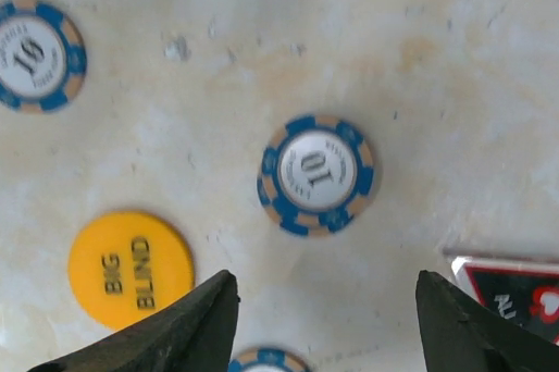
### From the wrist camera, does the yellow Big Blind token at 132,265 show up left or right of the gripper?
Should be left.

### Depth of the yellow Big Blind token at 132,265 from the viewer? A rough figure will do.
18cm.

